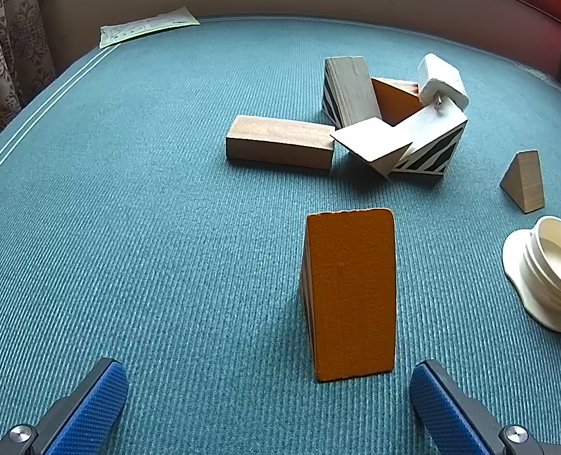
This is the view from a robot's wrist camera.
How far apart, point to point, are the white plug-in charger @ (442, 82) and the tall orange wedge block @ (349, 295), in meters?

I'd say 0.150 m.

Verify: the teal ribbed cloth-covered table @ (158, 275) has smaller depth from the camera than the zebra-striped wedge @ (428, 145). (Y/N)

Y.

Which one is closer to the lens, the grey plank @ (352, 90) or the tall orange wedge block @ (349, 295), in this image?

The tall orange wedge block, by the look of it.

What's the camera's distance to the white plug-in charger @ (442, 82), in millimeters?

Maybe 173 mm.

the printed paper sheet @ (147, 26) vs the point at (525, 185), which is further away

The printed paper sheet @ (147, 26), I'd say.

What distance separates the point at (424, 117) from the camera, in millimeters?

180 mm.

